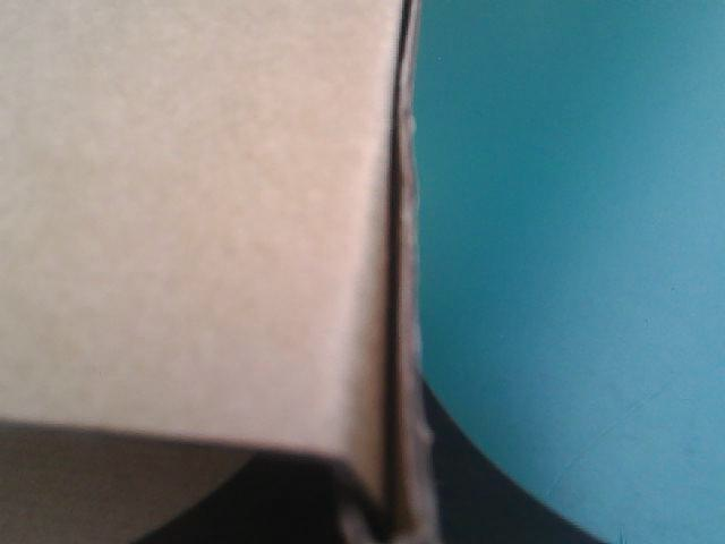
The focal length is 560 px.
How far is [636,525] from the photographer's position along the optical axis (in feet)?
0.599

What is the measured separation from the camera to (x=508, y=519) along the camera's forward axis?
6.4 centimetres

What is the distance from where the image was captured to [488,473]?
0.075 m

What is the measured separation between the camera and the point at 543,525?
2.51 inches

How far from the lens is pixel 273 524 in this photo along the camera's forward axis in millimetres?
62

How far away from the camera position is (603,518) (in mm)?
187

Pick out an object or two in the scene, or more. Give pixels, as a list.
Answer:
- wall (194, 204)

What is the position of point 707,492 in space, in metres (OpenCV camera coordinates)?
(0.111, 0.079, 0.181)

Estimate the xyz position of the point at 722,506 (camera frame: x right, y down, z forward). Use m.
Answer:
(0.113, 0.082, 0.176)

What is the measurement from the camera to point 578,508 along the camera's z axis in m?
0.191

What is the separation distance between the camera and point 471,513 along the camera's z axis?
0.065 metres

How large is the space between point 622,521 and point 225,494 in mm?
165
